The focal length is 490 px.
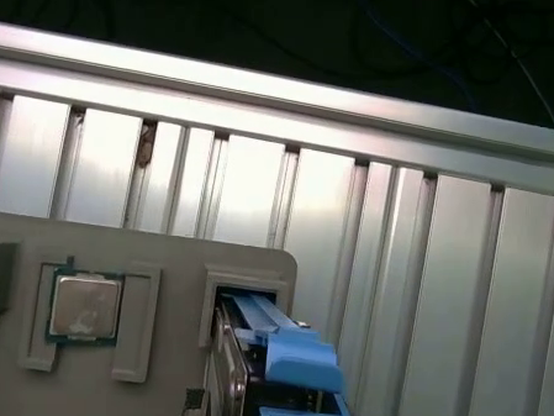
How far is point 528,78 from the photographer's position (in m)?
1.15

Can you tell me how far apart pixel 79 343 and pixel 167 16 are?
98.0cm

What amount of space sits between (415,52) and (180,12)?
0.53m

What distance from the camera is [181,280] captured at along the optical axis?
25.1 centimetres

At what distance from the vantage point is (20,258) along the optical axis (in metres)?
0.24

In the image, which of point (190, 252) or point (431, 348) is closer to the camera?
point (190, 252)

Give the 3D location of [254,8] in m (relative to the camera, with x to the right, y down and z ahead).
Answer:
(-0.051, -0.442, 1.090)

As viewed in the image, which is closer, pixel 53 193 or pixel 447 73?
pixel 53 193

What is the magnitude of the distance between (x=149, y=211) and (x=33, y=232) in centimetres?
6.1

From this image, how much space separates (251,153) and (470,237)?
0.432ft

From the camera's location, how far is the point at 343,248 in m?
0.27

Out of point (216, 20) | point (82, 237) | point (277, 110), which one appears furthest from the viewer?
point (216, 20)

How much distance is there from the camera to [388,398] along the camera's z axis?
0.27 m

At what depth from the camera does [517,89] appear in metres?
1.14

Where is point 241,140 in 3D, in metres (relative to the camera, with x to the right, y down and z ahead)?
(-0.020, -0.037, 0.269)

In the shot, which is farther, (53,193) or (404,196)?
(404,196)

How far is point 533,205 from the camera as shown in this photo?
28.5cm

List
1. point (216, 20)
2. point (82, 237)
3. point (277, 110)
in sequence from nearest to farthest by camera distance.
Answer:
point (82, 237)
point (277, 110)
point (216, 20)

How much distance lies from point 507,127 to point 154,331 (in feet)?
0.74

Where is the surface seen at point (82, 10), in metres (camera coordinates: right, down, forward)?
(-0.435, -0.440, 1.068)

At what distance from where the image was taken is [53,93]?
0.26 meters

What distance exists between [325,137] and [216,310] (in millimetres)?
117

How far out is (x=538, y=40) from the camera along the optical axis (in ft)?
3.78
